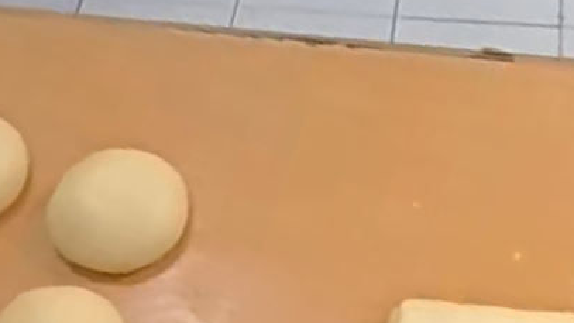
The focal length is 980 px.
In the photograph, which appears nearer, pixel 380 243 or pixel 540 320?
pixel 540 320

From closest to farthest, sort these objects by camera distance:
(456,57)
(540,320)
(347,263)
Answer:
(540,320) → (347,263) → (456,57)

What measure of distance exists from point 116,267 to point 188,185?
8.2 cm

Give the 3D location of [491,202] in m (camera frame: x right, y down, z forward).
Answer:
(0.150, 0.030, 0.719)

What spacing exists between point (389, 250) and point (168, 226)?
0.163m

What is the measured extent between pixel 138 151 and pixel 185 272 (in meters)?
0.098

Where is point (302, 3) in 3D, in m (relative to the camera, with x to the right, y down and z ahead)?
(0.030, -0.297, 1.861)

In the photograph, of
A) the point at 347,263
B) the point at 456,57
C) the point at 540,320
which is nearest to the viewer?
the point at 540,320

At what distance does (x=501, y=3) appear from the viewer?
1.807 metres

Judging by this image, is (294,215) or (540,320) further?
(294,215)

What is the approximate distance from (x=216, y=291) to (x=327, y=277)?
80 millimetres

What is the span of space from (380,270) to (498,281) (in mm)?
84

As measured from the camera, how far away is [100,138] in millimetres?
774

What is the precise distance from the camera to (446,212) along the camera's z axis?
71.9 cm

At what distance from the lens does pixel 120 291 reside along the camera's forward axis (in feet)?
2.329

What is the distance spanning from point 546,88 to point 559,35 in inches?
40.55

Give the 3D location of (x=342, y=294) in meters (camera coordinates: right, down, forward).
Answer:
(0.039, 0.094, 0.695)

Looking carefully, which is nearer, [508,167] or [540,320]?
[540,320]

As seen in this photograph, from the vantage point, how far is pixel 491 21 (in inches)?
69.37

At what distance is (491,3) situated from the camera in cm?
180.7

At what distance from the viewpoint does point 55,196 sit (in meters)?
0.734

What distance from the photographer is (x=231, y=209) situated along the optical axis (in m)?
0.742

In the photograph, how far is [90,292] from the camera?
69.2 centimetres
